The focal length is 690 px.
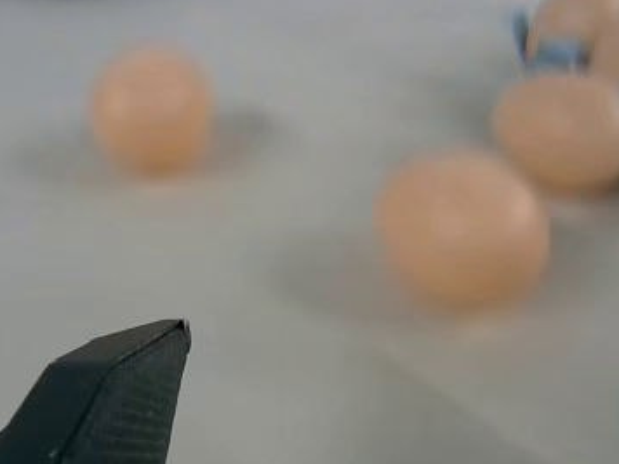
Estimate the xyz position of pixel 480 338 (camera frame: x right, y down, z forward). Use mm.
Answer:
(45, 28, 175)

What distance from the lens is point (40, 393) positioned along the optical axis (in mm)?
72

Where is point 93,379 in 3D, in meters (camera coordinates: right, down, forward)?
(-0.023, 0.016, 0.074)

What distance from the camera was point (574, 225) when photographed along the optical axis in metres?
0.227

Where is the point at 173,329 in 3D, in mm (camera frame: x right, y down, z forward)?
(-19, 14, 100)

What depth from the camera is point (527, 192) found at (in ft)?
0.562

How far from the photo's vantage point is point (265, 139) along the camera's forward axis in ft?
0.905

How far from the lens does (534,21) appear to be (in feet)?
0.919

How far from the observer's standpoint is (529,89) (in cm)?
22.2

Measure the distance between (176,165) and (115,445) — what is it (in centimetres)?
17.3

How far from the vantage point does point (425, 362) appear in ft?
0.554

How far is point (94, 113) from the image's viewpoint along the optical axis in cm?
23.4

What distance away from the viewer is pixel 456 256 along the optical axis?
0.166 meters

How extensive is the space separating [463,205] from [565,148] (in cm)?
6.5
